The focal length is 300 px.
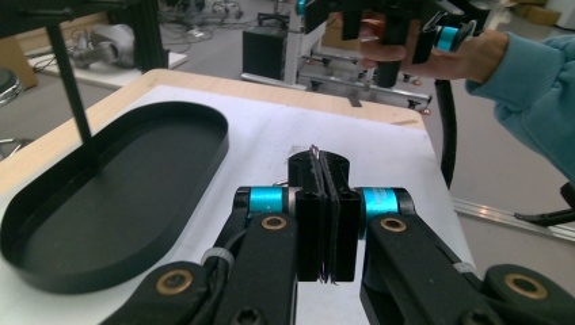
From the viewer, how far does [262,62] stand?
2.043 meters

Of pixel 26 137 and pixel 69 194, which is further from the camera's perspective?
pixel 26 137

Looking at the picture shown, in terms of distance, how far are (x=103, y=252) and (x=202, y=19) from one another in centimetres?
343.8

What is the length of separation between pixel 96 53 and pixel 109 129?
1.969 metres

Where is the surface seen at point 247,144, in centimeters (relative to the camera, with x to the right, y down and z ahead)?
(-5.8, -2.7, 42.9)

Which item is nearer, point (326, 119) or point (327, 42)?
point (326, 119)

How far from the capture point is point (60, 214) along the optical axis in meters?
0.298

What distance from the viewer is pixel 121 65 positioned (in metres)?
2.007

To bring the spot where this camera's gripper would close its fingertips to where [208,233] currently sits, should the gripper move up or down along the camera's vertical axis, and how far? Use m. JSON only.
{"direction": "down", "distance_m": 0.065}

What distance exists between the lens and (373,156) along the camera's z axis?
1.437 feet

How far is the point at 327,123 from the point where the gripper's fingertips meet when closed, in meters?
0.398

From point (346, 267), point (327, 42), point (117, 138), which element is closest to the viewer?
point (346, 267)

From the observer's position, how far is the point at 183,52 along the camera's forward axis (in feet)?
7.919

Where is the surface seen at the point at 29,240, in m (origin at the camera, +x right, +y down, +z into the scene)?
(-0.240, 0.072, 0.271)

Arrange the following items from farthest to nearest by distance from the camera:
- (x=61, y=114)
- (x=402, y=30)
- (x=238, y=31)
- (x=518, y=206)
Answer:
(x=238, y=31) → (x=61, y=114) → (x=518, y=206) → (x=402, y=30)

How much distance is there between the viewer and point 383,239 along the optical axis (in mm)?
66

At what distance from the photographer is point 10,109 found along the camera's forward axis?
1.587m

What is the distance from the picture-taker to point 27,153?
395 millimetres

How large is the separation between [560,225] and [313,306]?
1.531m

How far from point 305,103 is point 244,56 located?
1.648 m

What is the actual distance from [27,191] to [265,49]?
1.871m

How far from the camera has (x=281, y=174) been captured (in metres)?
0.384

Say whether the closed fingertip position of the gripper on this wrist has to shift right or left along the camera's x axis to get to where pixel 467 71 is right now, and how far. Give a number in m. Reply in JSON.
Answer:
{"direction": "right", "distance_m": 0.172}

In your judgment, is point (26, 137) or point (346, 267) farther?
point (26, 137)

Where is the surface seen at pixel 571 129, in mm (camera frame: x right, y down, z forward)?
(254, -30, 262)

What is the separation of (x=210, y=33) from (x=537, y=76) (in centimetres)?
307.6

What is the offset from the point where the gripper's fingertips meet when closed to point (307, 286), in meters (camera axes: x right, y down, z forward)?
(0.008, 0.105, 0.152)
